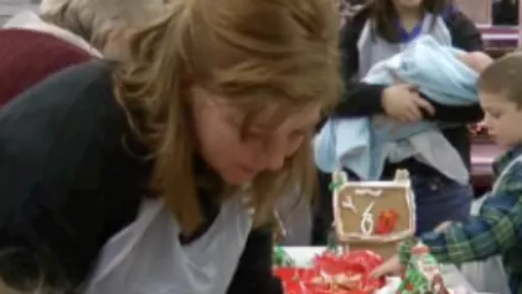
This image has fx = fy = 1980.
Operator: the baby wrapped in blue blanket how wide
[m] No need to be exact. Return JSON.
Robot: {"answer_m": 0.3}
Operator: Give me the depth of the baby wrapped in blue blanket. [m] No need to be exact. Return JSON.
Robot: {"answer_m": 4.0}
